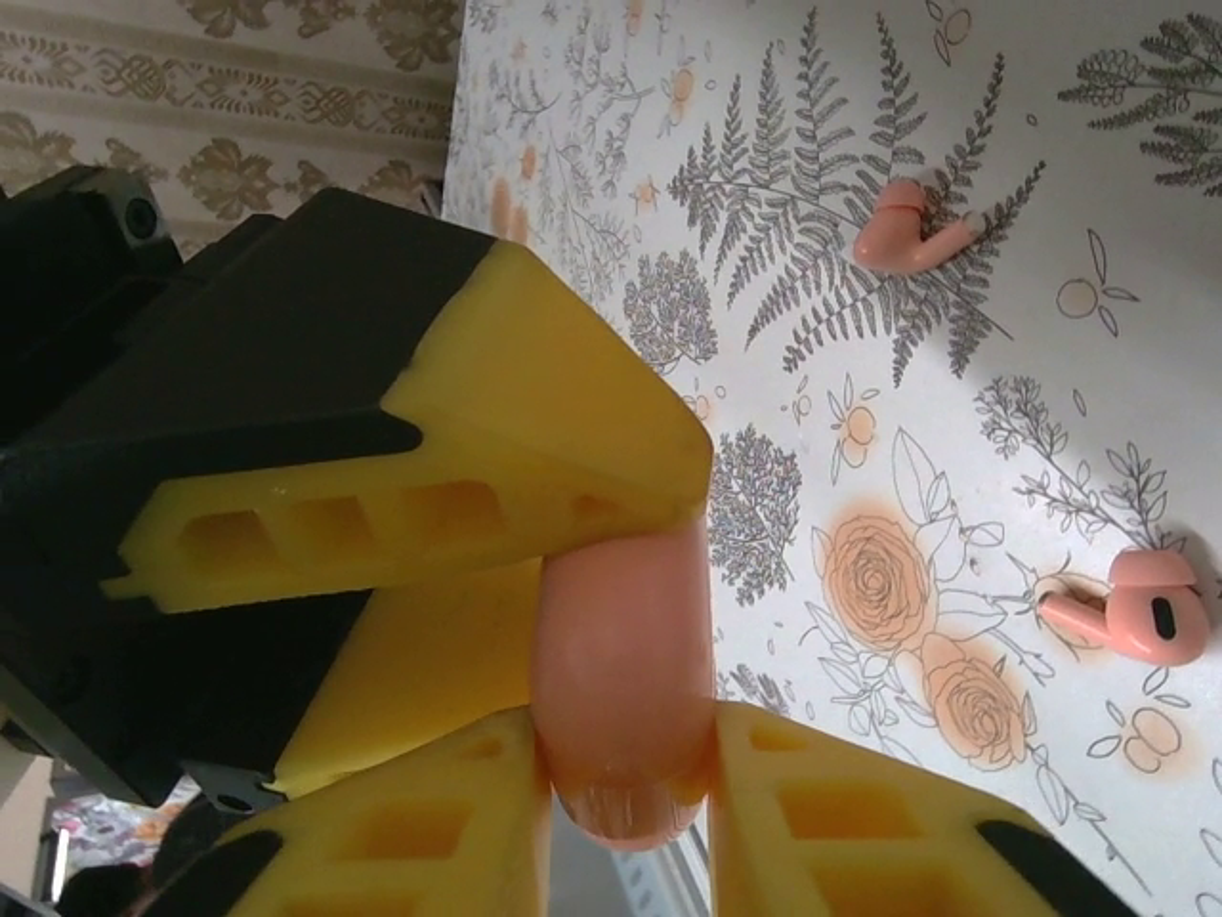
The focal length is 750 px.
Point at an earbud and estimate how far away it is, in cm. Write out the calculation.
Pixel: (888, 247)
Opposite edges: (872, 215), (950, 257)
Span in the image = √((950 − 872)² + (257 − 215)²) = 89 px
Actual span ≈ 2.1 cm
Distance = focal length × actual span ÷ span in the image = 750 × 2.1 ÷ 89 = 17.7 cm
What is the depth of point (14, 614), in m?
0.09
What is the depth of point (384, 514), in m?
0.08
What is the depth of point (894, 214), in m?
0.18
